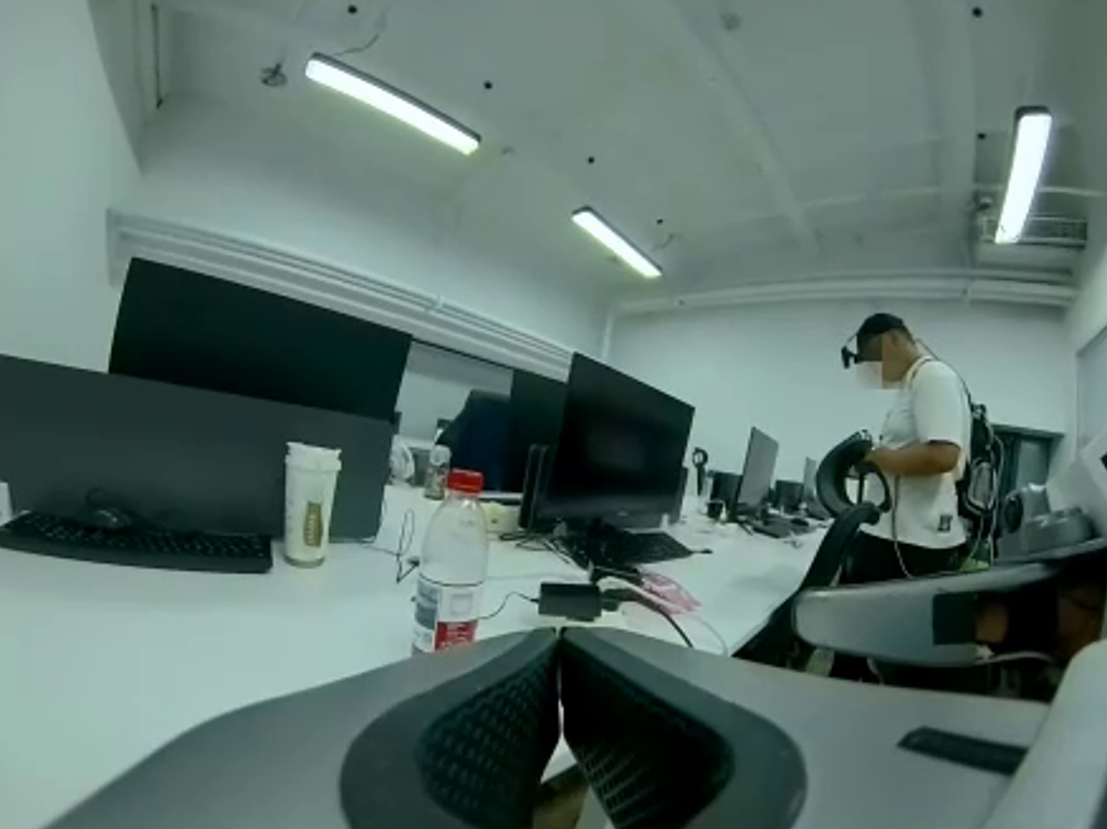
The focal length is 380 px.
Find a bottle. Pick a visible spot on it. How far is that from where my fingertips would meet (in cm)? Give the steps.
Where the fingertips would meet: pixel (579, 621), depth: about 11.0 cm
Bottle: pixel (456, 537), depth: about 33.4 cm
Forward = object depth - fingertip depth = 33.4 - 11.0 = 22.4 cm
Right of the fingertips: about -9.5 cm
Down from the fingertips: about 3.0 cm
Distance = sqrt(forward^2 + right^2 + down^2) = sqrt(22.4^2 + (-9.5)^2 + 3.0^2) = 24.5 cm
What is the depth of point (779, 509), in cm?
263.5
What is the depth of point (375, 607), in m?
0.485
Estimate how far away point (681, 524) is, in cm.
154.1
